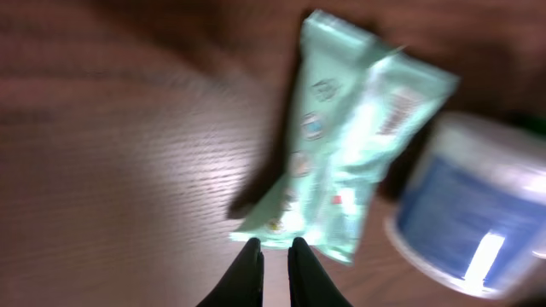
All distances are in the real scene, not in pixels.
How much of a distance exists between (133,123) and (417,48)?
15.7 cm

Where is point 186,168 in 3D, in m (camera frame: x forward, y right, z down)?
(0.152, -0.048, 0.008)

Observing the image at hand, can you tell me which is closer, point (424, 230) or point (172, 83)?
point (172, 83)

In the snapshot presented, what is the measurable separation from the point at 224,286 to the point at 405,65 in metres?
0.134

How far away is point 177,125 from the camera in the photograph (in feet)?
0.457

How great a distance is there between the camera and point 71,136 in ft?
0.420

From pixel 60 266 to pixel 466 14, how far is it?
27.3 centimetres

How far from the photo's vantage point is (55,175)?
13.4 centimetres

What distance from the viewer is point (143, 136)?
13.7 cm

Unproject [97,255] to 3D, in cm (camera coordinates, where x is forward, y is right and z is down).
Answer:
(16.2, -10.5, 6.0)

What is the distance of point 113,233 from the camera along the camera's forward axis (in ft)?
0.518

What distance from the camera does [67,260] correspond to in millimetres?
158

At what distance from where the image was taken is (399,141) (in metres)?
0.152

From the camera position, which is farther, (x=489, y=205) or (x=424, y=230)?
(x=424, y=230)

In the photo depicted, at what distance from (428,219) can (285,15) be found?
0.132 meters

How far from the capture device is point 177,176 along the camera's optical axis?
0.152 m

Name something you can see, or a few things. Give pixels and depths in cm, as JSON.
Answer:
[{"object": "tub", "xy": [478, 214], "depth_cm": 13.6}, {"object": "pouch", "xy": [358, 145], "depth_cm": 14.6}]

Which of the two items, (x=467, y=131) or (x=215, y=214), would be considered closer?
(x=467, y=131)
